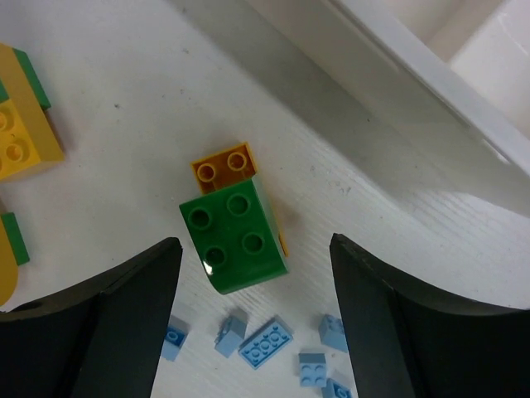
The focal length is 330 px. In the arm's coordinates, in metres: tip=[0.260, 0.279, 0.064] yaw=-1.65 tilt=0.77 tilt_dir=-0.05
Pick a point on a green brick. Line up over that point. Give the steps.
Green brick: at (236, 237)
Spot straight below the gripper: (255, 243)
Gap right in the picture ~ -0.006 m
Gap up in the picture ~ 0.007 m
Picture right, in the arm's axes = (cos(yaw), sin(yaw)) = (cos(-1.65), sin(-1.65)) = (-0.079, -0.997)
Picture up, in the arm's axes = (-sin(yaw), cos(yaw)) = (0.997, -0.079)
Move = gap right * picture right + gap up * picture up = -0.006 * (-0.079, -0.997) + 0.007 * (0.997, -0.079) = (0.007, 0.005) m
Target = tip + move = (0.260, 0.279) + (0.007, 0.005) = (0.267, 0.284) m
Length of the move = sqrt(0.007**2 + 0.005**2) = 0.009 m
Lined up before moving (within 0.02 m)? 0.009 < 0.02, so yes
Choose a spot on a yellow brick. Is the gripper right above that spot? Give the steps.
Yellow brick: at (222, 166)
Spot straight below the gripper: (255, 243)
Gap right in the picture ~ -0.017 m
Gap up in the picture ~ 0.035 m
Picture right, in the arm's axes = (cos(yaw), sin(yaw)) = (cos(-1.65), sin(-1.65)) = (-0.079, -0.997)
Picture up, in the arm's axes = (-sin(yaw), cos(yaw)) = (0.997, -0.079)
Move = gap right * picture right + gap up * picture up = -0.017 * (-0.079, -0.997) + 0.035 * (0.997, -0.079) = (0.036, 0.014) m
Target = tip + move = (0.260, 0.279) + (0.036, 0.014) = (0.296, 0.293) m
Length of the move = sqrt(0.036**2 + 0.014**2) = 0.039 m
Lined up (within 0.02 m)? 0.039 >= 0.02, so no
